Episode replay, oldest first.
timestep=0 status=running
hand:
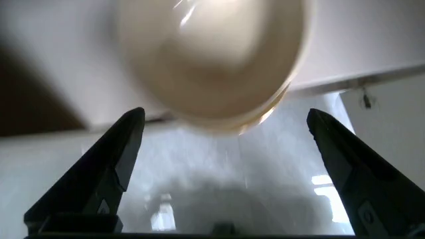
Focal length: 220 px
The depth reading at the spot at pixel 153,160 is 74.7 centimetres.
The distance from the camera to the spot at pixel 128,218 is 75.8 centimetres.
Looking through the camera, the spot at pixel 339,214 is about 62.6 centimetres away.
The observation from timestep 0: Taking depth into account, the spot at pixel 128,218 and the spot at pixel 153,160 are 22.6 centimetres apart.
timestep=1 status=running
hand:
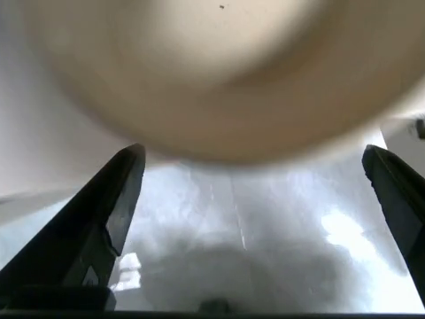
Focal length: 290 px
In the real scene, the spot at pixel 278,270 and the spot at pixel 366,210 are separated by 23.4 centimetres, point to point.
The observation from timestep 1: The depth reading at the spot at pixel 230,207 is 64.8 centimetres.
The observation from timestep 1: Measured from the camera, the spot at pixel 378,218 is 60.3 centimetres away.
